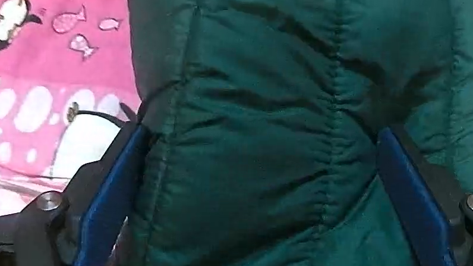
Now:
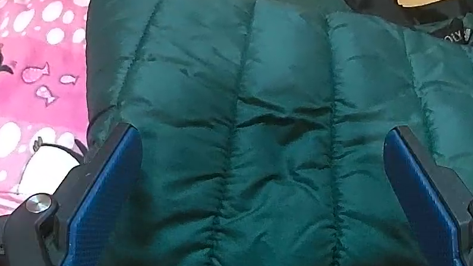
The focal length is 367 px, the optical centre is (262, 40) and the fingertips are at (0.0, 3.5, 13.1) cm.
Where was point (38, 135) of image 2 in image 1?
[73, 101]
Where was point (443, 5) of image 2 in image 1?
out of view
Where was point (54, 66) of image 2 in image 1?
[91, 9]
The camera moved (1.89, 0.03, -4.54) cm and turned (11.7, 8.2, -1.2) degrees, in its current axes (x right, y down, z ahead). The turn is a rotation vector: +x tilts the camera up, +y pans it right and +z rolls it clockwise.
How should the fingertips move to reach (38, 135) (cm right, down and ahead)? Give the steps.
In image 1: (73, 101)
Lens distortion: too large to triangulate
Estimated depth ≈ 17.2 cm
Right of the camera ≈ -12.5 cm
Down from the camera ≈ 5.3 cm
Offset = (right, down, depth) - fingertips = (-12.5, 5.3, 17.2) - (0.0, 3.5, 13.1) = (-12.5, 1.8, 4.1) cm
Would the fingertips close on that exact spot? no
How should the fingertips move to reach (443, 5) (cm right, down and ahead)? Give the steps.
In image 1: out of view, so can't triangulate
Estimated depth ≈ 28.5 cm
Right of the camera ≈ 15.5 cm
Down from the camera ≈ -3.0 cm
Offset = (right, down, depth) - fingertips = (15.5, -3.0, 28.5) - (0.0, 3.5, 13.1) = (15.5, -6.5, 15.4) cm
Would the fingertips close on that exact spot? no
